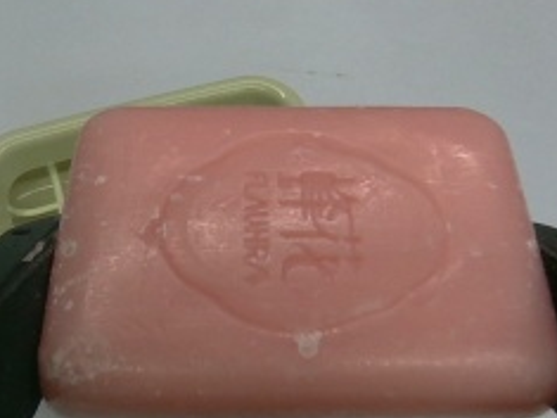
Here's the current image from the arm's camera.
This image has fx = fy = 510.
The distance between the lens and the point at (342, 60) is 25.5 cm.
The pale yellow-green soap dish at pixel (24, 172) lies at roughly 17.5 cm from the camera.
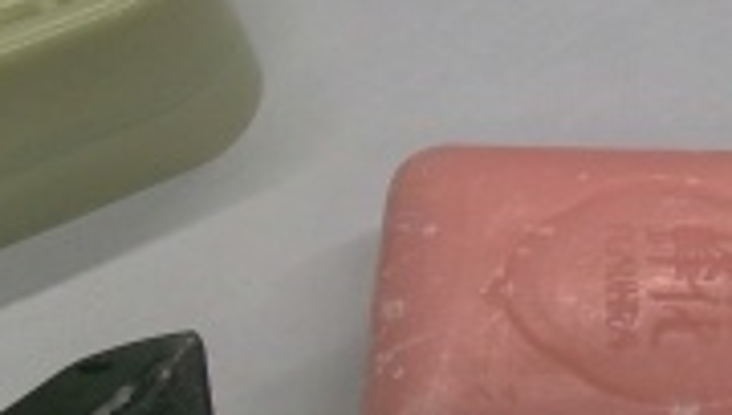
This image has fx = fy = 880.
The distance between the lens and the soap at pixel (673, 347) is 9.9 cm.
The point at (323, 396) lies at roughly 13.4 cm from the camera.
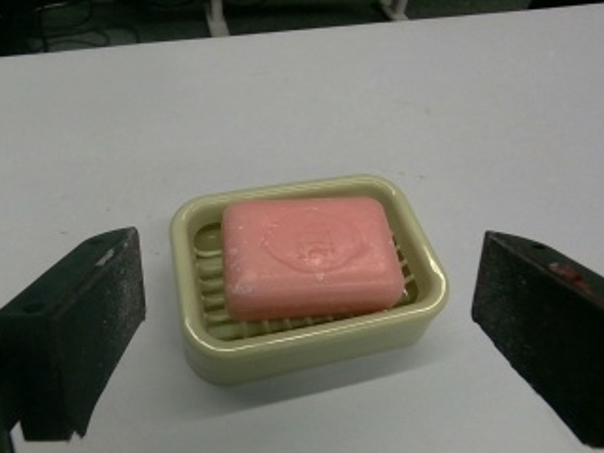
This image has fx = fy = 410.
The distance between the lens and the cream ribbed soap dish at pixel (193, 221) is 19.7 cm.
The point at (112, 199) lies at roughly 23.1 cm from the camera.
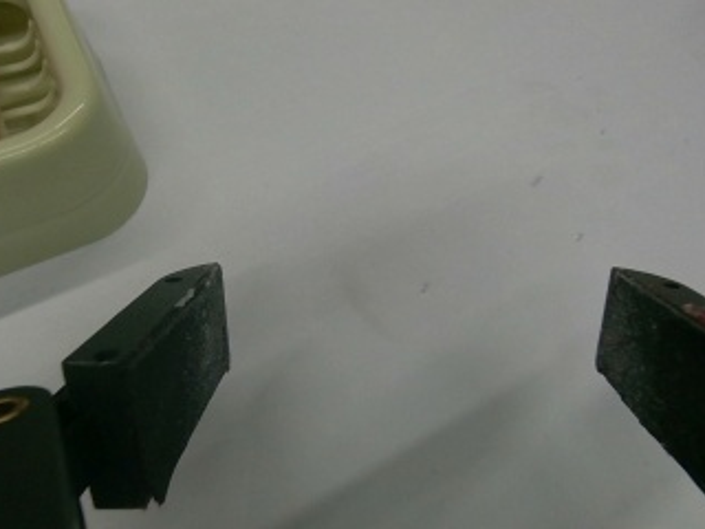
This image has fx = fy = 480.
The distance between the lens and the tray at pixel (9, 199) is 10.6 cm.
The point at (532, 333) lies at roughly 12.3 cm from the camera.
